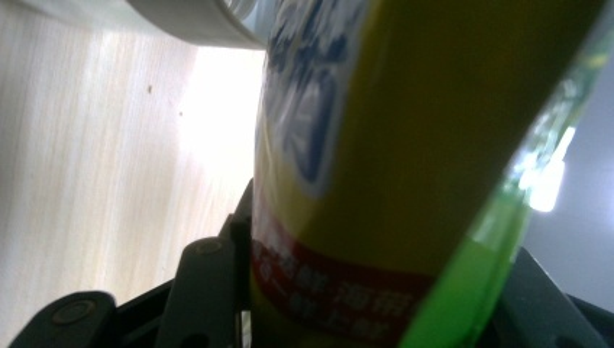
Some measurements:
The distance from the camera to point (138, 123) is 20 centimeters.
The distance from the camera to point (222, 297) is 6 centimeters.
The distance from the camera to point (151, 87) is 21 centimeters.
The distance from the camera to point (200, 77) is 25 centimeters.
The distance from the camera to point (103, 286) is 20 centimeters.
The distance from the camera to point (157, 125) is 22 centimeters.
